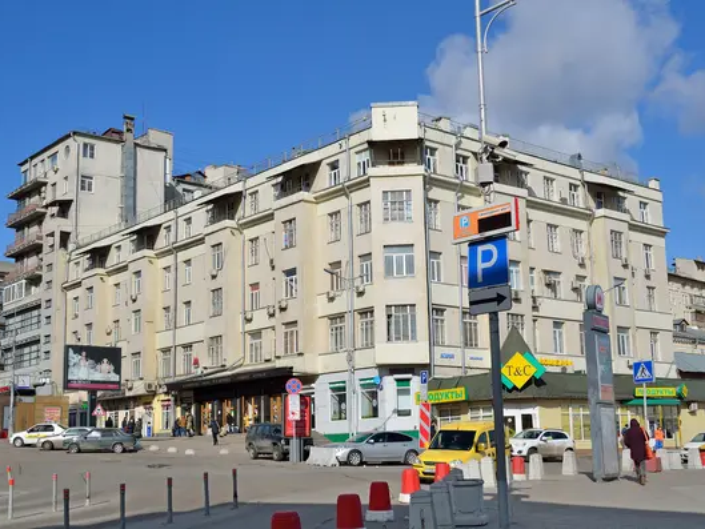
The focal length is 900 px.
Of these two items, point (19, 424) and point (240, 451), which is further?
point (19, 424)

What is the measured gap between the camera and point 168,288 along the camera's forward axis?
204ft

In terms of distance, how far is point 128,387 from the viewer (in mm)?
63660

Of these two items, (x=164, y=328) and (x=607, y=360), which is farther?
(x=164, y=328)

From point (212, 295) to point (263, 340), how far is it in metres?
6.21

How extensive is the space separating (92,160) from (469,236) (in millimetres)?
66116

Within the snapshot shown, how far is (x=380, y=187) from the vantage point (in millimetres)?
46587

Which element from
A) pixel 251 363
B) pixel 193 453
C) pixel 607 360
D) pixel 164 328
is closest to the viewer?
pixel 607 360

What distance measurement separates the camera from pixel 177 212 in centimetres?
6190

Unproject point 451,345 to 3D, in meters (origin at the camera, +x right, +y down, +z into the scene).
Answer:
(5.05, 4.17, 46.42)

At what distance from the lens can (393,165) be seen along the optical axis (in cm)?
4725

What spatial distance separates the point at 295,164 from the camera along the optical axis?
50741 mm

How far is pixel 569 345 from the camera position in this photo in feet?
174

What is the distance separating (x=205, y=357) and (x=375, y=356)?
15386mm

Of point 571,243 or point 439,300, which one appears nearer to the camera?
point 439,300

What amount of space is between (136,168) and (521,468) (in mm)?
58021

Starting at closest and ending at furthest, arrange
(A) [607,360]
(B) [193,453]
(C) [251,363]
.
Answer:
(A) [607,360] → (B) [193,453] → (C) [251,363]

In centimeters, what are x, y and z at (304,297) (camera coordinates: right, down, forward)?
(-260, 181, 4897)

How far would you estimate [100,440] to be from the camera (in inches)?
1760

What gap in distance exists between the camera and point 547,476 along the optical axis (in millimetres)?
25156

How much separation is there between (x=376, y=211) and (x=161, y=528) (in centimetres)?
3110

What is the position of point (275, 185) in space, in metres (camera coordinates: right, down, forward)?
(-4.56, -4.64, 53.29)

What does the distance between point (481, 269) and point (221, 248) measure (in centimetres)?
4384
